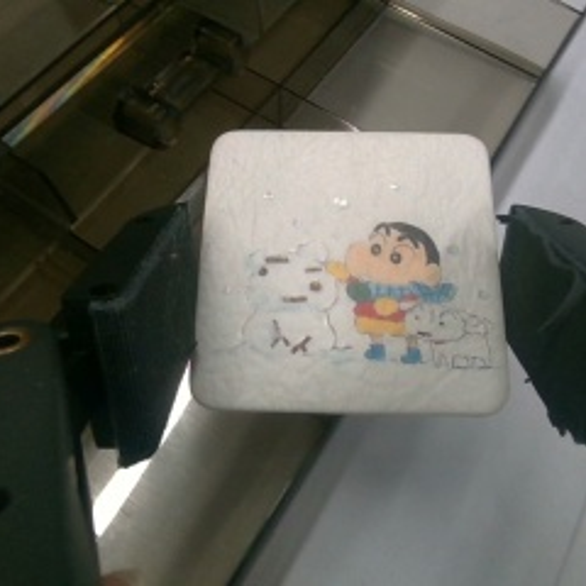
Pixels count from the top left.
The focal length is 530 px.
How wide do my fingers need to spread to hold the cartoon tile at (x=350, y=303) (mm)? 52 millimetres
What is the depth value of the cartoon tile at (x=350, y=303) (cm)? 9.1 centimetres
